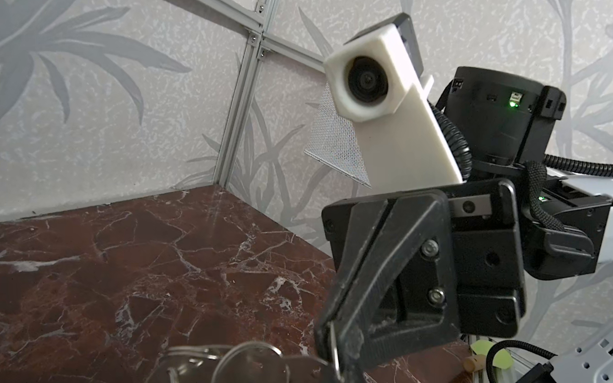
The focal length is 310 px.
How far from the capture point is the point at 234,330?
44.4 cm

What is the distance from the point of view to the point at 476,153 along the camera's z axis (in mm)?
194

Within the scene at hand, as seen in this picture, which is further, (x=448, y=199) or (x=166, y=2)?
(x=166, y=2)

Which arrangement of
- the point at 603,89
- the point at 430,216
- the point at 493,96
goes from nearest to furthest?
the point at 430,216
the point at 493,96
the point at 603,89

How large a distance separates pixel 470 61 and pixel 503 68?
0.207 feet

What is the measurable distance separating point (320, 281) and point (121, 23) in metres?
0.542

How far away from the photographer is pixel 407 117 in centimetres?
14.9

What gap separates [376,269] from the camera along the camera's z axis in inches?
4.44

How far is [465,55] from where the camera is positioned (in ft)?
1.968

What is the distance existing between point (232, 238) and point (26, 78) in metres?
0.374

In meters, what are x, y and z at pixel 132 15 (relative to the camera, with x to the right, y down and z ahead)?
(-0.283, -0.272, 0.567)

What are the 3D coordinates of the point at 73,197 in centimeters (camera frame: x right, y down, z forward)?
(-41.1, 1.3, 60.7)

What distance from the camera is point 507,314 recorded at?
133mm

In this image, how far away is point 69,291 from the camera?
421 mm

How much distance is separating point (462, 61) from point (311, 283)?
1.688 ft

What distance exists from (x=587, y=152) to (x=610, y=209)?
1.471ft

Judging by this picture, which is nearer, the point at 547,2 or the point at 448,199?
the point at 448,199

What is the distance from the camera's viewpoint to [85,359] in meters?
0.352

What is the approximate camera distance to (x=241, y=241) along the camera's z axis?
653mm

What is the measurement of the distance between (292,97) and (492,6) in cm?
45.9

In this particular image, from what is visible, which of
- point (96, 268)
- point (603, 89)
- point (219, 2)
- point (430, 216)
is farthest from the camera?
point (219, 2)

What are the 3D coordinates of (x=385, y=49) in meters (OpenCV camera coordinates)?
(0.035, -0.057, 0.133)
